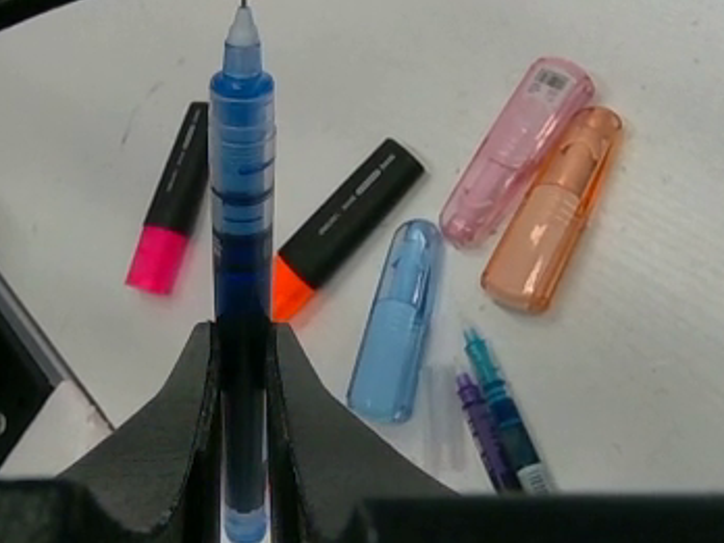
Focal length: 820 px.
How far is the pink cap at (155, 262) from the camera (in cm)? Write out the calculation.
Actual size ≈ 3.1 cm
Endpoints: (147, 289), (167, 230)
Apparent size = sqrt((167 - 147)^2 + (289 - 230)^2) = 62 px
Depth = focal length * actual size / apparent size = 820 * 3.1 / 62 = 41.0 cm
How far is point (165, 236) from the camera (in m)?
0.417
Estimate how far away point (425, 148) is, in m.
0.365
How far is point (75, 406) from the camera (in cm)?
42.8
